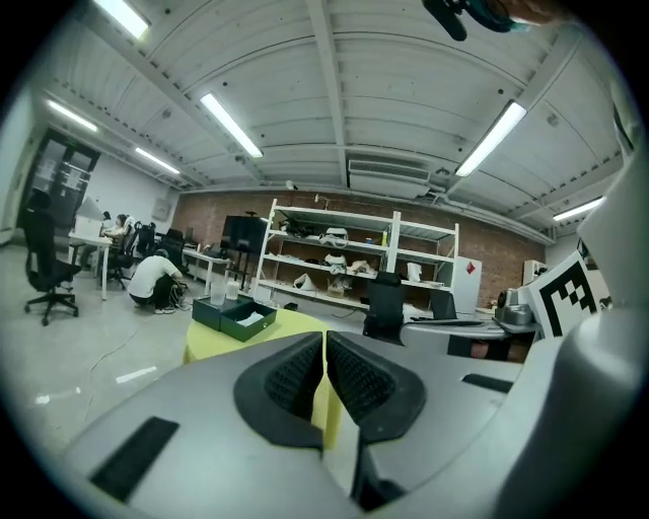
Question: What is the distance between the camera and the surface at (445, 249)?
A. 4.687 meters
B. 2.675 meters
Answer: B. 2.675 meters

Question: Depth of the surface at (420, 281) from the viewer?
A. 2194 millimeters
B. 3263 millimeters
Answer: A. 2194 millimeters

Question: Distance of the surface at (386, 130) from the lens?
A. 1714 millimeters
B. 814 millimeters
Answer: A. 1714 millimeters

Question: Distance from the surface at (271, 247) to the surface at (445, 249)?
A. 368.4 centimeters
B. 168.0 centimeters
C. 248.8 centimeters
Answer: A. 368.4 centimeters

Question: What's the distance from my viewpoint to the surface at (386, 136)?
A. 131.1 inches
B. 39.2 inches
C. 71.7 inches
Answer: C. 71.7 inches

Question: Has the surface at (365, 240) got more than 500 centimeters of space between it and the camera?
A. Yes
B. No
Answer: B. No

